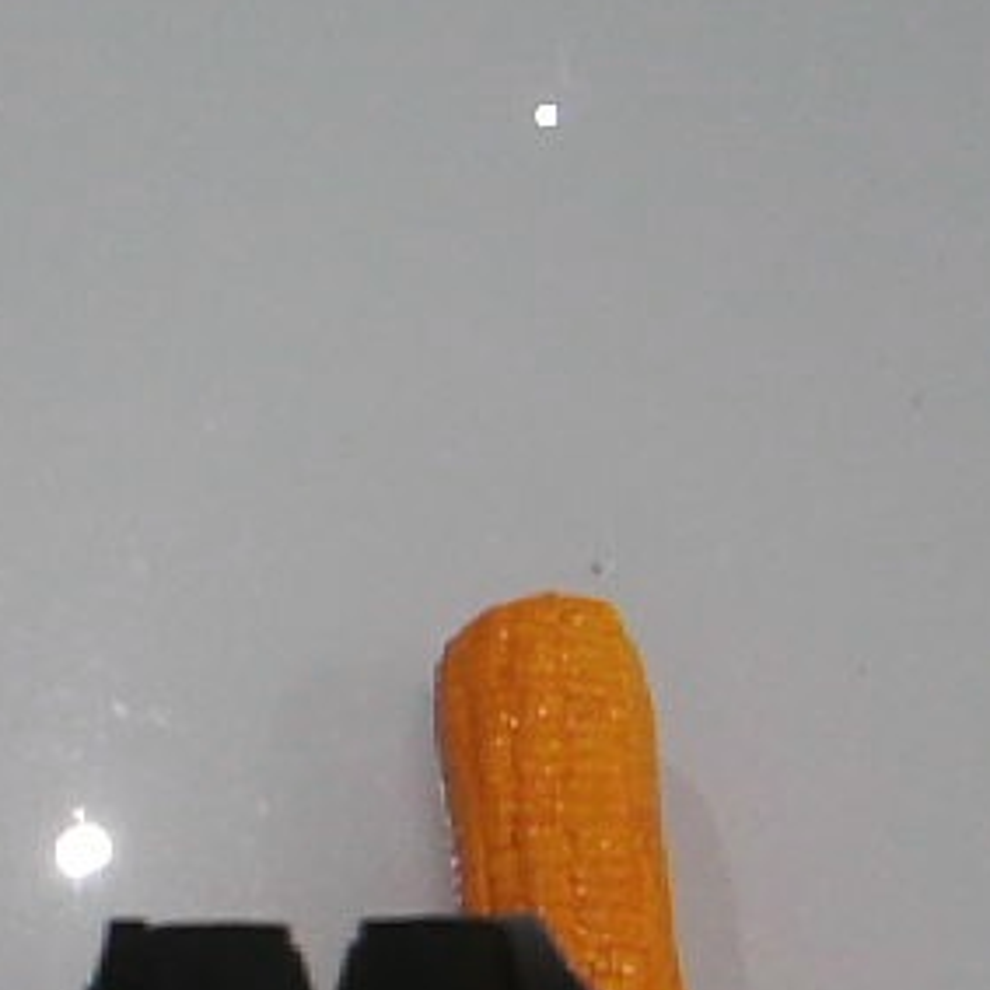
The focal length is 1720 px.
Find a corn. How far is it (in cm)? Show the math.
Pixel: (540, 687)
Endpoints: (457, 868), (662, 844)
Apparent size = √((662 − 457)² + (868 − 844)²) = 206 px
Physical size ≈ 3.9 cm
Depth = focal length × physical size / apparent size = 1720 × 3.9 / 206 = 32.6 cm
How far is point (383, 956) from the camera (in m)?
0.114
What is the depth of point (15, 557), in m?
0.436
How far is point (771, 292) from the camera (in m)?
0.460
